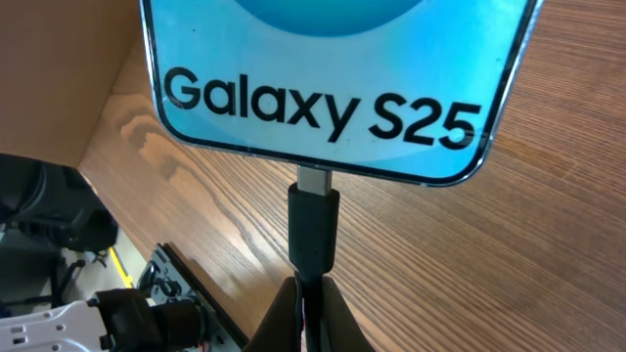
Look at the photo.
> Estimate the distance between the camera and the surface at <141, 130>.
62.8 cm.
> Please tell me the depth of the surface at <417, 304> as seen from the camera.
31.8 cm.
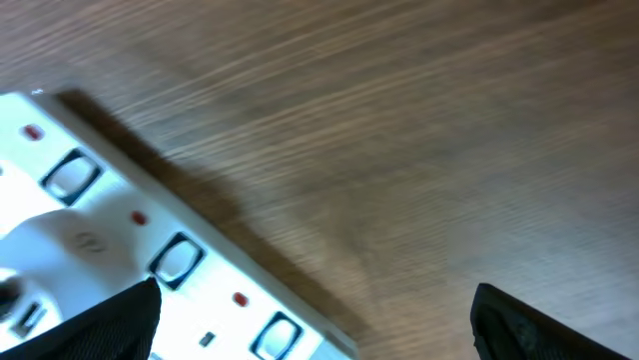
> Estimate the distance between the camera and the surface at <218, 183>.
15.0 cm.
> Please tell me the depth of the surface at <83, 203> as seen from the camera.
12.8 cm.
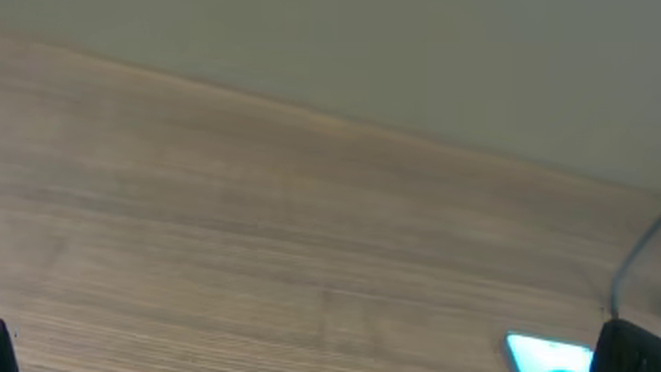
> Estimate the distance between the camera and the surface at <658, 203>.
71.8 cm.
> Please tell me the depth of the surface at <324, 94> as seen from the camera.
65.1 cm.
